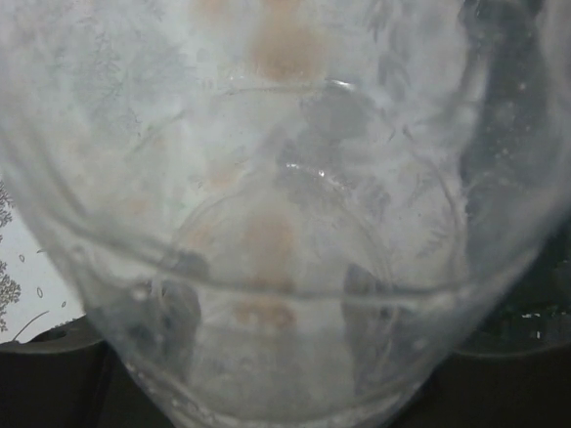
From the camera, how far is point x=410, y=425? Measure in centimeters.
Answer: 7.7 centimeters
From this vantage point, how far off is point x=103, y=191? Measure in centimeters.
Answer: 21.8 centimeters
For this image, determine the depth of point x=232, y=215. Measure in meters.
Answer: 0.222 meters
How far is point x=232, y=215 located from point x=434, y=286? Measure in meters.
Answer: 0.123 meters
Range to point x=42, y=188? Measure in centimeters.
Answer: 21.1 centimeters
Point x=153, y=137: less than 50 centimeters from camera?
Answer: yes
